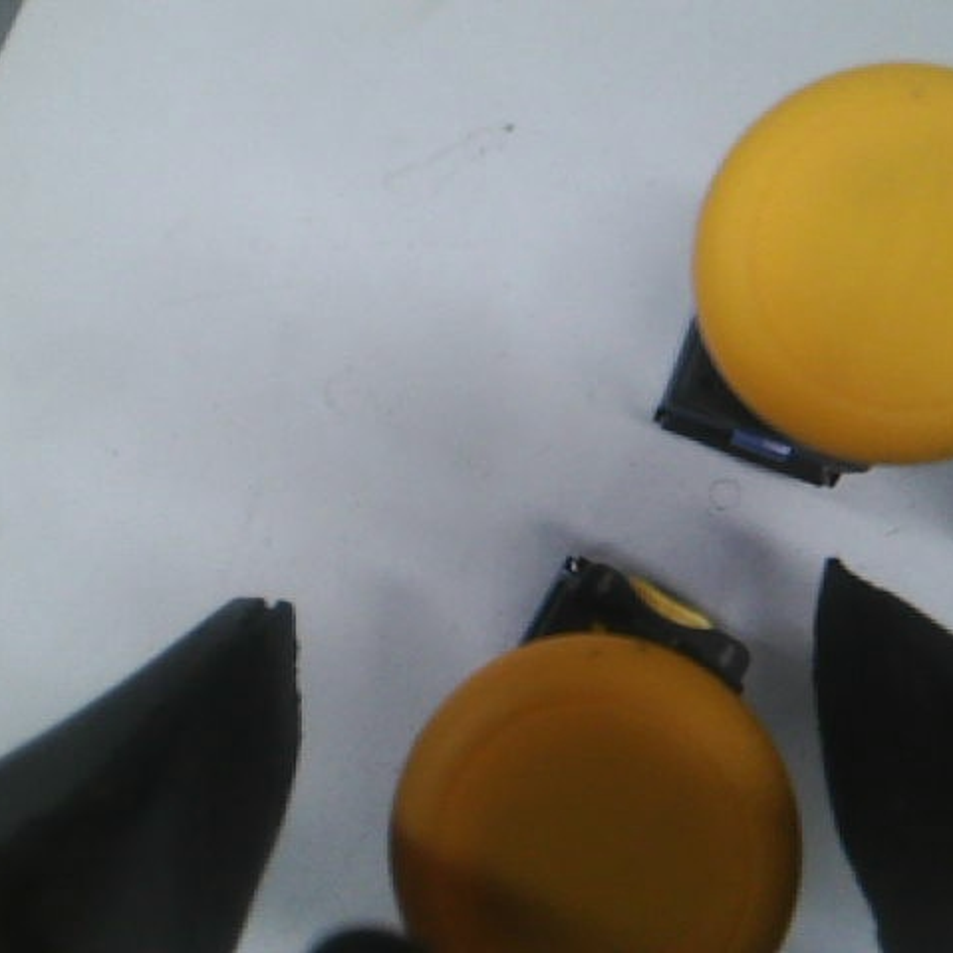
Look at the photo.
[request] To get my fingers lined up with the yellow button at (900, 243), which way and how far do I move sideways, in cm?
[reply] Looks like 3.3 cm right.
